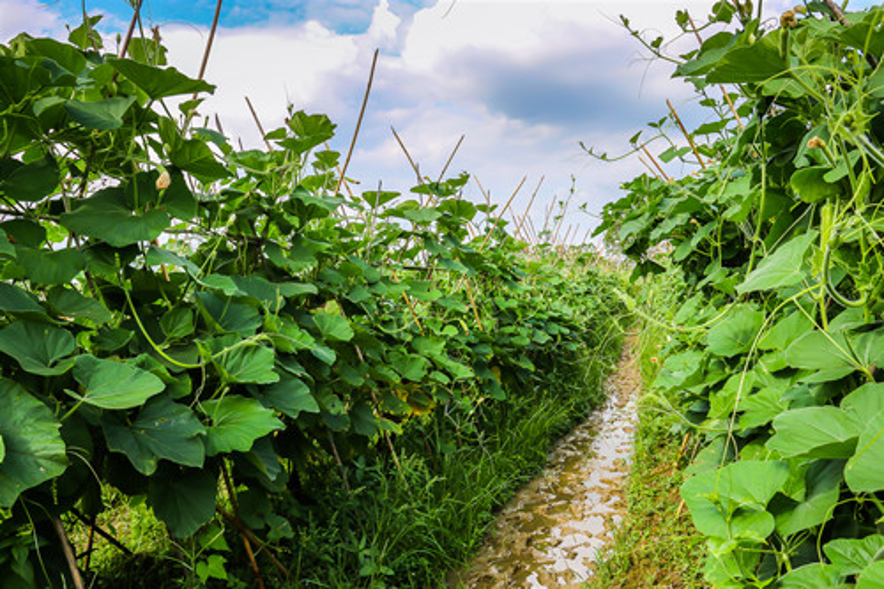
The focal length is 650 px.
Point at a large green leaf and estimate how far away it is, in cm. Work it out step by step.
Position in the image: (734, 499)
Opposite edges: (692, 512), (785, 480)
Size in the image = √((785 - 692)² + (512 - 480)²) = 98 px
True size ≈ 20.0 cm
Distance = focal length × true size / size in the image = 650 × 20.0 / 98 = 132.7 cm
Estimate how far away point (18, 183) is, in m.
1.32
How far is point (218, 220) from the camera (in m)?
1.79
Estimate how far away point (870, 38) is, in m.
1.19
